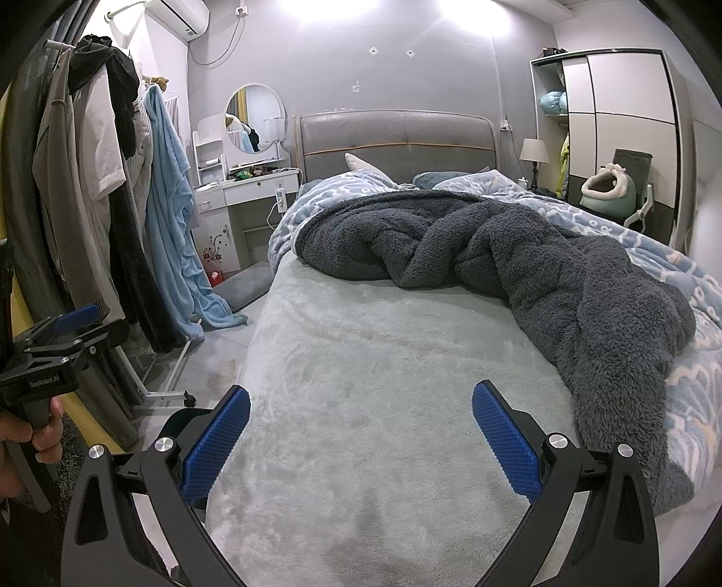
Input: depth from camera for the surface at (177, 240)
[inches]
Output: 39.5 in
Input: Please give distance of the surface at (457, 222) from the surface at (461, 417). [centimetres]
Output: 33.9 cm
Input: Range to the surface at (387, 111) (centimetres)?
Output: 164.0 cm
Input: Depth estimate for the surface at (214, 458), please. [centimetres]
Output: 7.5 cm
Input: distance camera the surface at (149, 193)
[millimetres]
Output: 838 mm
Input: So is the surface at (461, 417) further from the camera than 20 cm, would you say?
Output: yes
